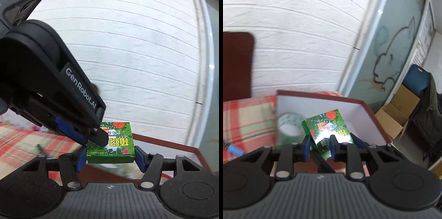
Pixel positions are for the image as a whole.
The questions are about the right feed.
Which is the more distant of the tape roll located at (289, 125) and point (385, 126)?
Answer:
point (385, 126)
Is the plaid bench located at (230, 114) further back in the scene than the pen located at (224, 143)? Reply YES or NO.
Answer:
YES
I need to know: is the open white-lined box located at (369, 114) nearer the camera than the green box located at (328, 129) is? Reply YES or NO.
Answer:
NO
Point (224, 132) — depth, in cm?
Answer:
around 23.8 cm
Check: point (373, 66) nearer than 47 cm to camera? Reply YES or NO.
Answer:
NO
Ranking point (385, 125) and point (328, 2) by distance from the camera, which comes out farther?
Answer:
point (385, 125)
